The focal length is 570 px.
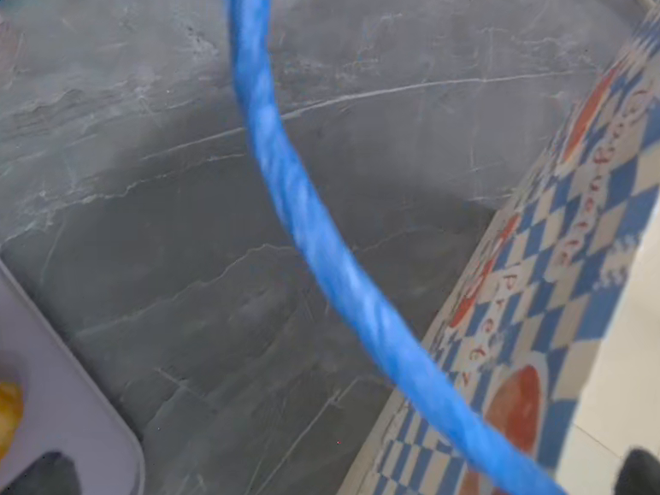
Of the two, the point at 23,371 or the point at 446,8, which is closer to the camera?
the point at 23,371

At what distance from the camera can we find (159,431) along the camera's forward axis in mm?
375

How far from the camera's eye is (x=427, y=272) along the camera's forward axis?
400 millimetres

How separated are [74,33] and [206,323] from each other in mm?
251

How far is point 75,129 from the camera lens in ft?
1.42

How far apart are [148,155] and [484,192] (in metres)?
0.25

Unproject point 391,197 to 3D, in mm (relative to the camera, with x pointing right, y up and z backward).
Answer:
(45, 36, -415)

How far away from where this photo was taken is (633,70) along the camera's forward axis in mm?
169

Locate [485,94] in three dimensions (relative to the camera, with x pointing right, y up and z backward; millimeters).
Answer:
(123, 114, -438)

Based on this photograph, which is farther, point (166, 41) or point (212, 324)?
point (166, 41)

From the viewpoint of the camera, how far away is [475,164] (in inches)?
16.61

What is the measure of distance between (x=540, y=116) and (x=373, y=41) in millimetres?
146

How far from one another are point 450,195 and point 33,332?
29.3 cm

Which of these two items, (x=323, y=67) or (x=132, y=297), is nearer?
(x=132, y=297)

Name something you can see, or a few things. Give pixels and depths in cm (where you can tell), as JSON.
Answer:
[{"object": "thin blue cord handle", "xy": [265, 84]}, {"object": "flat lilac tray", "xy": [60, 349], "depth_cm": 38.8}]

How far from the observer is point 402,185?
0.42m

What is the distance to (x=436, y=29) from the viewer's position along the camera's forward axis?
0.46 m

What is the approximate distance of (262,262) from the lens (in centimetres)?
40.3
